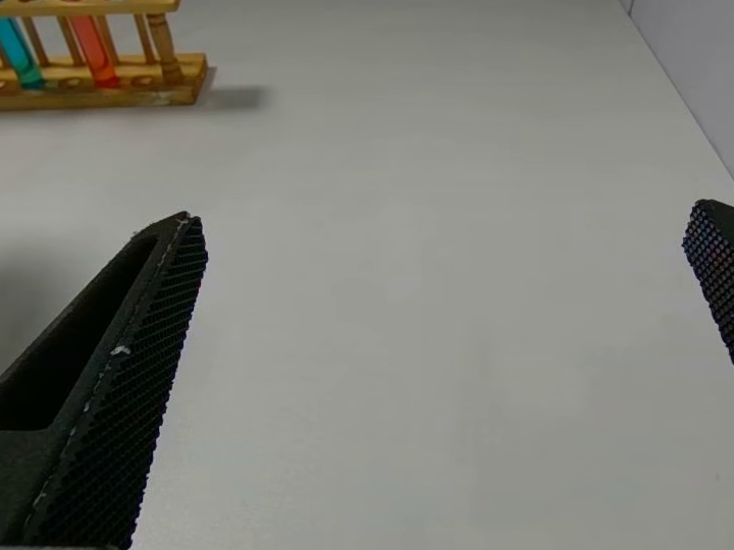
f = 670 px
how much further is the point at column 407, row 38 than the point at column 322, row 258 from the cam
25.2 centimetres

Estimate the camera's range to the point at column 599, row 248.
41.6 centimetres

which of the point at column 688, row 409 and the point at column 694, row 100 does the camera see from farther away
the point at column 694, row 100

Estimate the camera's range to the wooden rack seen at column 44, row 88.
54.8 centimetres

Let me check the distance from the wooden rack seen at column 44, row 88 to the point at column 688, row 409.
52.7 centimetres

